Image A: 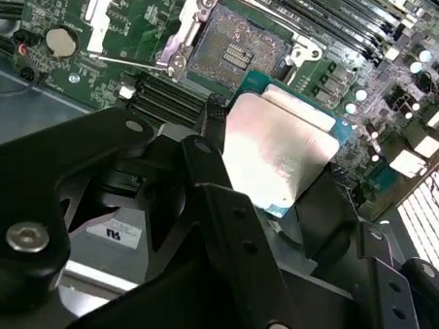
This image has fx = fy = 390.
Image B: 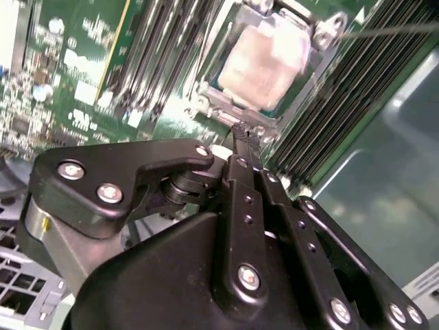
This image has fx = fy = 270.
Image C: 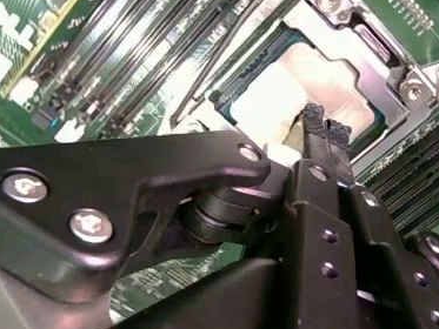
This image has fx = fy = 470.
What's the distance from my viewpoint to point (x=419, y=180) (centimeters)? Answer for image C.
Point (x=419, y=180) sits about 18.6 cm away.
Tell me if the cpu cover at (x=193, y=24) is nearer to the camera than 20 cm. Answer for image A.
No.
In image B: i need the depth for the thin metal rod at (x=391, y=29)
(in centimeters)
The depth is 16.3 cm.
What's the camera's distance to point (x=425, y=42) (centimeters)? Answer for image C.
Its depth is about 16.1 cm.
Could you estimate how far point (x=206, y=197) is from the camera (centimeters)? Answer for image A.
That's 8.6 cm.
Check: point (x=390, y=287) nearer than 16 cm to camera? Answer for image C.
Yes.
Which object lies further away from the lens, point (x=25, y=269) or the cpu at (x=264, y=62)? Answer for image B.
It would be point (x=25, y=269).
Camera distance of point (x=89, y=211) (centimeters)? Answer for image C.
It's about 7.5 cm away.
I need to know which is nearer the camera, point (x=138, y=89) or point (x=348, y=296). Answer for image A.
Pretty sure it's point (x=348, y=296).
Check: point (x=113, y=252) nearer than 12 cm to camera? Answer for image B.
Yes.
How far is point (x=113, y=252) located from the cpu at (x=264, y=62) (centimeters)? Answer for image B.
Approximately 14.0 cm.
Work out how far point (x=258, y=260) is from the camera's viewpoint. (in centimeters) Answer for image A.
Close to 7.4 cm.
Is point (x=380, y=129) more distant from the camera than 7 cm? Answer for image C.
Yes.
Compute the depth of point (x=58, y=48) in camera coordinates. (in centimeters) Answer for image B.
Depth: 16.9 cm.
